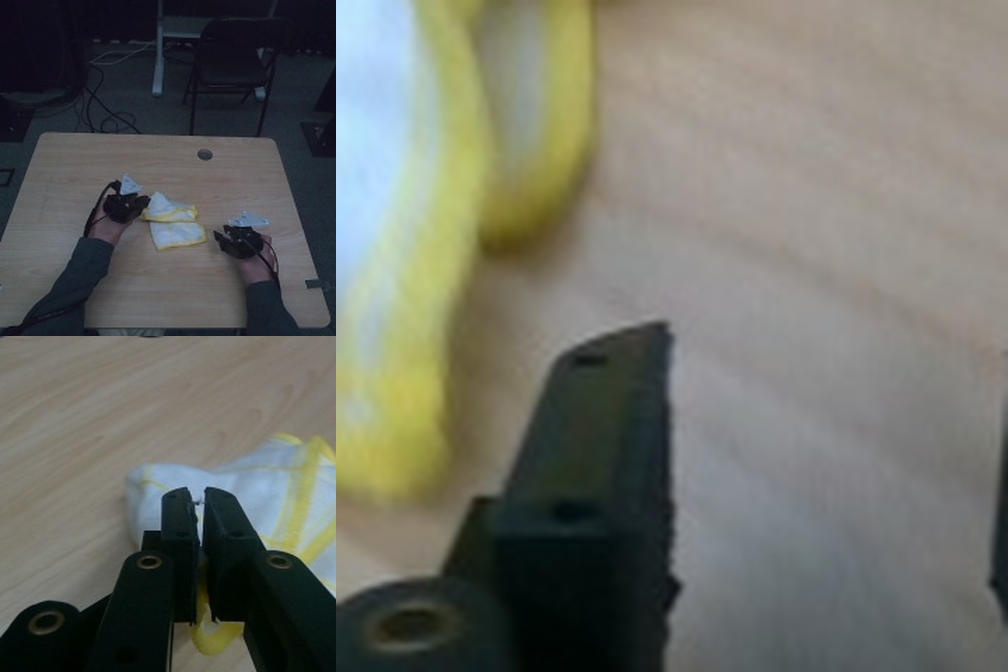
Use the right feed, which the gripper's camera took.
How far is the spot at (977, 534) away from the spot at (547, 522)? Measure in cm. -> About 6.3 centimetres
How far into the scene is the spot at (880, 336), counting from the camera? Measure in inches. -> About 5.4 inches
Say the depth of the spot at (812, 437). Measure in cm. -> About 13.0 centimetres
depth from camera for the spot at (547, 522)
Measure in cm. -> About 7.4 centimetres
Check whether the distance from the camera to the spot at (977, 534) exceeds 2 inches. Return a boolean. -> True
